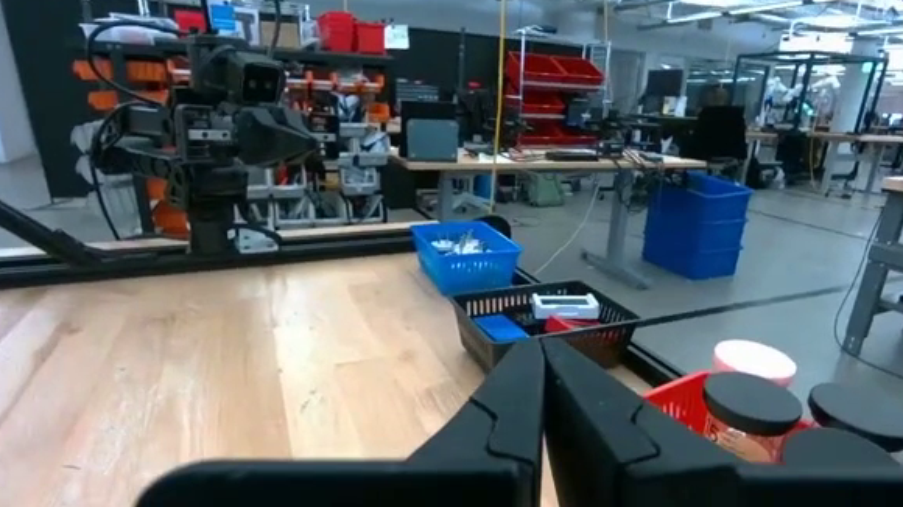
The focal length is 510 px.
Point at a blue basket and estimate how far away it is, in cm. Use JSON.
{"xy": [710, 199], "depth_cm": 301.3}
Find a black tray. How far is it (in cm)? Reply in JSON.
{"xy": [603, 339], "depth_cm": 45.5}
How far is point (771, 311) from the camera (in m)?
2.80
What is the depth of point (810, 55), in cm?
462.3
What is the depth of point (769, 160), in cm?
514.0
